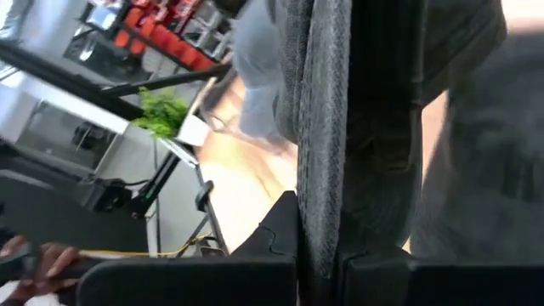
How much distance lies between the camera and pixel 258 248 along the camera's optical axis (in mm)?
61

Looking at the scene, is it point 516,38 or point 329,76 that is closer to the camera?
point 329,76

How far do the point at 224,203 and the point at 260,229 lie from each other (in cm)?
43.6

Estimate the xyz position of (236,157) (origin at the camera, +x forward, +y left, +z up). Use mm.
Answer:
(530, 72, -7)

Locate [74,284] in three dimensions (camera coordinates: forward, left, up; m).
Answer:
(0.433, 0.321, -0.209)

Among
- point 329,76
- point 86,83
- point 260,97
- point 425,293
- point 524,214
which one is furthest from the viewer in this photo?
point 86,83

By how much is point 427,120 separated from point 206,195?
1.397 feet

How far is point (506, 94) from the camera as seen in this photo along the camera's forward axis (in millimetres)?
215

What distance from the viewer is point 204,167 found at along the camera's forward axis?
62.5 cm

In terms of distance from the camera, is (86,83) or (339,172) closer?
(339,172)

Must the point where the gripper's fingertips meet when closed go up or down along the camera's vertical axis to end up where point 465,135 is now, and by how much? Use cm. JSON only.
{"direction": "up", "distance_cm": 3.4}

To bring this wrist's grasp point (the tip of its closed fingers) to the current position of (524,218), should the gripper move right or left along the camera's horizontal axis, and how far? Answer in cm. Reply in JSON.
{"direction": "right", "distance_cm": 15.7}

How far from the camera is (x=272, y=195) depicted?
40.1 centimetres

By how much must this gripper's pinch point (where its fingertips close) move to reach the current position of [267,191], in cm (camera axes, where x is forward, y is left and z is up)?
(30.5, 2.0, -3.8)

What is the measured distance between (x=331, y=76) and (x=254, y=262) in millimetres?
48

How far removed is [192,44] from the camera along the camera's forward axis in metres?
2.607

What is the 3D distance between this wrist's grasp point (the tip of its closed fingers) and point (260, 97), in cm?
31.4

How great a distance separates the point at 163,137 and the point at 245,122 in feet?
0.983

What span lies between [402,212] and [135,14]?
2.973 metres

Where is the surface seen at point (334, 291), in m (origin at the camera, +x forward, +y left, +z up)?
(0.065, -0.015, -0.033)

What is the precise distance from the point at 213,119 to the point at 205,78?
106mm

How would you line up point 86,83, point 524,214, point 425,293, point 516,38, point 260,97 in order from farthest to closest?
point 86,83, point 260,97, point 516,38, point 524,214, point 425,293

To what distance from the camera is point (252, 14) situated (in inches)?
12.97

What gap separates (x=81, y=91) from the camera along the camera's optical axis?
599 mm

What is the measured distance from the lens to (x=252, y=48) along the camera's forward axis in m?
0.346

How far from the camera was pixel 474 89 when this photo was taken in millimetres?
232
